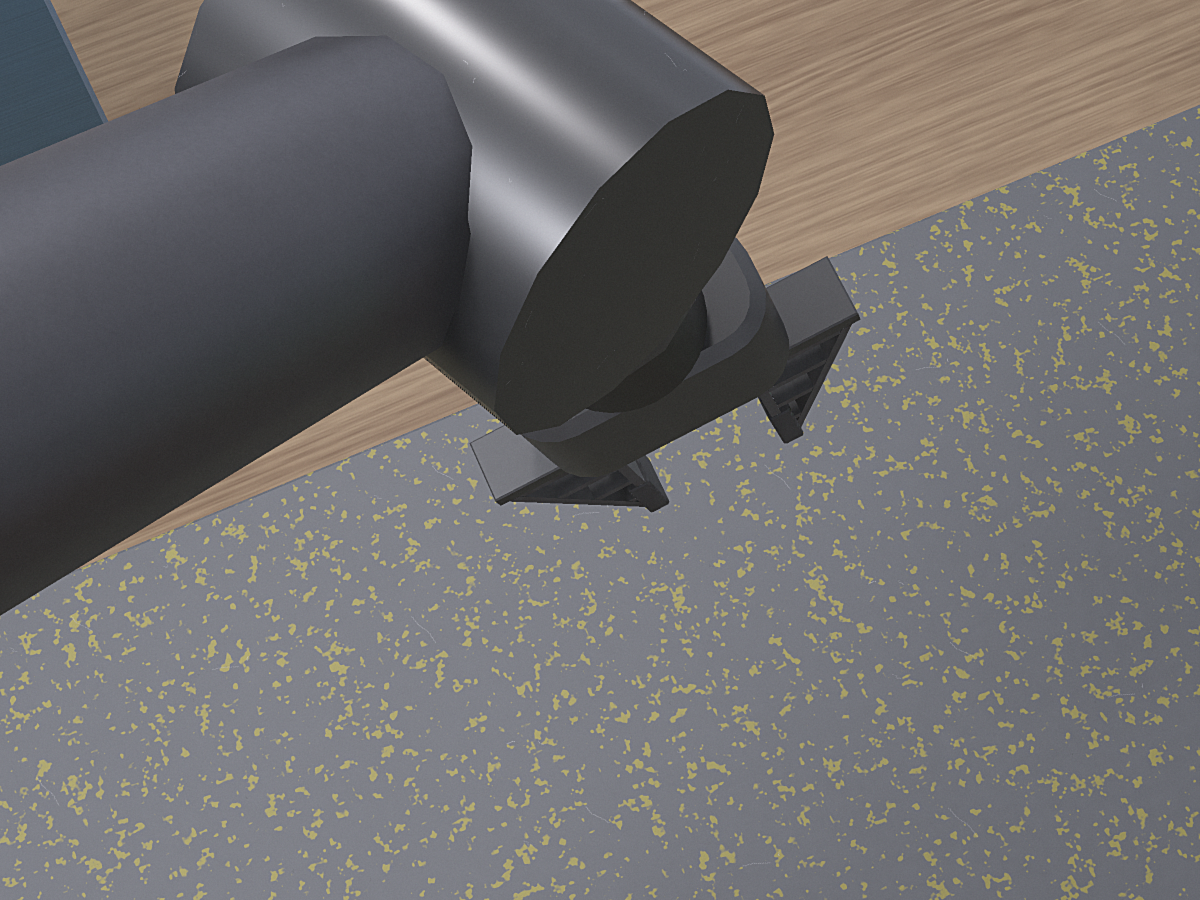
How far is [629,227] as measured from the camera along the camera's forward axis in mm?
314

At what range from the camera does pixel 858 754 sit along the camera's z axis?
0.816 m

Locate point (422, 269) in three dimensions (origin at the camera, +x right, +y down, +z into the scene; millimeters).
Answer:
(-28, -29, 295)

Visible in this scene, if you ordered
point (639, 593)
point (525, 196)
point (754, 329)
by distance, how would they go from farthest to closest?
point (639, 593), point (754, 329), point (525, 196)

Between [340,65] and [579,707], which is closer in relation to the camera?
[340,65]

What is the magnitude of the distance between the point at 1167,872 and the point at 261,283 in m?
0.630

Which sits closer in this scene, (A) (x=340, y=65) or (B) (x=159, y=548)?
(A) (x=340, y=65)

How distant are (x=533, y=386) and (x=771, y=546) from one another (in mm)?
543

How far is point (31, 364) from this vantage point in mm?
242

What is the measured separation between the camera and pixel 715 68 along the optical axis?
320 mm

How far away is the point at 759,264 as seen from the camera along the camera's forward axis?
78.57 inches

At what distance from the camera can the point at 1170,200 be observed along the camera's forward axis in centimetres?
92.8

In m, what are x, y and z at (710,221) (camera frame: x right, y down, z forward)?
(0.020, -0.042, 0.343)

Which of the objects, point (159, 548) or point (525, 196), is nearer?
point (525, 196)

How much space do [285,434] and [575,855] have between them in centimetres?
54.3

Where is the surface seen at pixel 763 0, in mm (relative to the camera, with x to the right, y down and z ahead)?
(188, -518, 2140)

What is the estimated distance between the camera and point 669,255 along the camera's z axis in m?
0.337

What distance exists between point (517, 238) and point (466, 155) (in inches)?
0.64

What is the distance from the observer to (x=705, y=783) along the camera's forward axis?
81.3 centimetres

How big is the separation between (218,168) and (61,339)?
0.040m

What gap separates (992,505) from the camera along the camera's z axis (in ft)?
2.831

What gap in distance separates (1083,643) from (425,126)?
0.606m

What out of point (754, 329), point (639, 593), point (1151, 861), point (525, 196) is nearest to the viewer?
point (525, 196)
